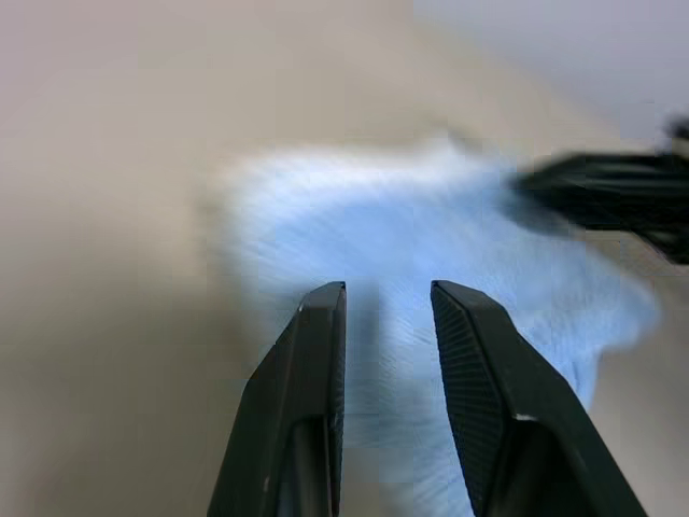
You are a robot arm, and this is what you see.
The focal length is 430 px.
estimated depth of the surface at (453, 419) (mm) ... 84
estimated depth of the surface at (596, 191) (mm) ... 191
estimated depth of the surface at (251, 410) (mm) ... 64
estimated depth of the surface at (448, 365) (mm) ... 89
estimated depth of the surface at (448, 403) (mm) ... 87
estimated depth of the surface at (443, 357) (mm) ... 95
